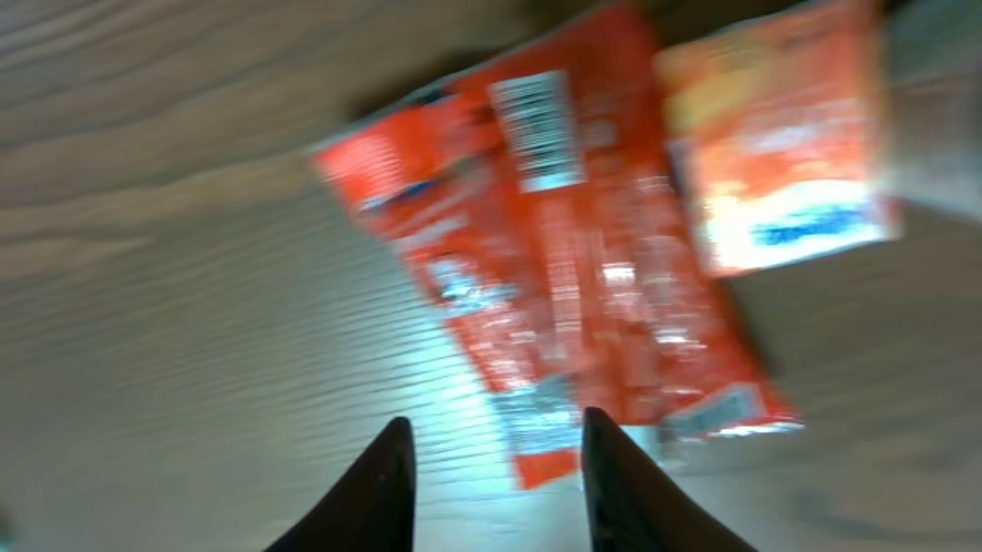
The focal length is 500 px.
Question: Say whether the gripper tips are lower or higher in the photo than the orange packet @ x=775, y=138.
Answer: In the photo, the gripper tips appear lower than the orange packet @ x=775, y=138.

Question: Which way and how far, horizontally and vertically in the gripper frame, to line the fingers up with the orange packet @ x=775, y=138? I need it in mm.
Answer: Move 84 millimetres to the right and 47 millimetres up.

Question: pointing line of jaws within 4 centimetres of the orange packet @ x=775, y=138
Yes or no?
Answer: No.

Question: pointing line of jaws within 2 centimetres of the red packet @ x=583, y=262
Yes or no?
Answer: No.

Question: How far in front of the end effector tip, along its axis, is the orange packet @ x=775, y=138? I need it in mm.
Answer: Close to 76 millimetres.

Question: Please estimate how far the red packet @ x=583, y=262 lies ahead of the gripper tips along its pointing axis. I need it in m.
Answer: 0.079 metres.

